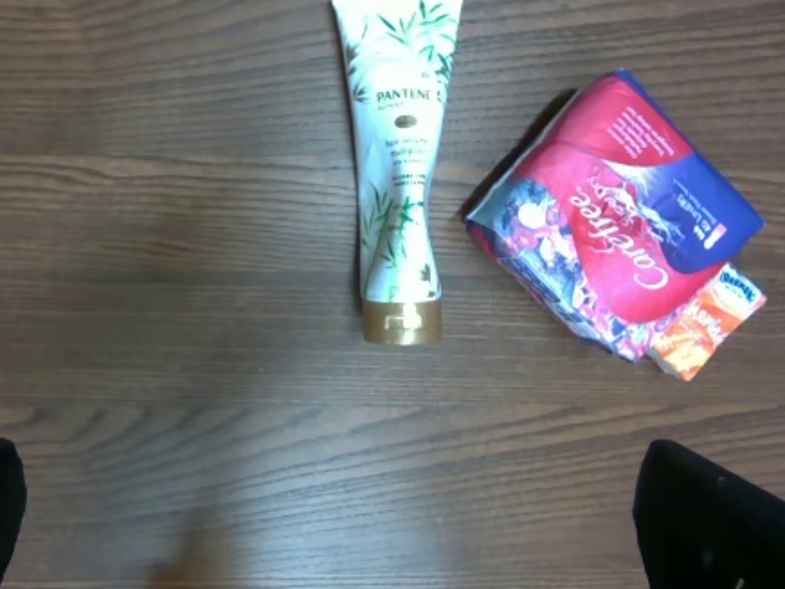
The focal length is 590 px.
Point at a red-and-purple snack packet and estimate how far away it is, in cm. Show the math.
Pixel: (614, 220)
Edge pixels: (537, 143), (697, 291)
Size in the image = sqrt((697 - 537)^2 + (291 - 143)^2) = 218 px
Physical size ≈ 12.3 cm
Distance = focal length * physical size / size in the image = 590 * 12.3 / 218 = 33.3 cm
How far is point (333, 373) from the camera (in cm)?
38.9
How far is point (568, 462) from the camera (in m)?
0.407
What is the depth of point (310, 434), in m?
0.393
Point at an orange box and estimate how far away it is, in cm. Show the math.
Pixel: (731, 298)
Edge pixels: (663, 367), (747, 281)
Size in the image = sqrt((747 - 663)^2 + (367 - 281)^2) = 120 px
Physical size ≈ 7.2 cm
Distance = focal length * physical size / size in the image = 590 * 7.2 / 120 = 35.4 cm
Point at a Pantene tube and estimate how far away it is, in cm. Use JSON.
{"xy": [398, 22], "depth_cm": 34.4}
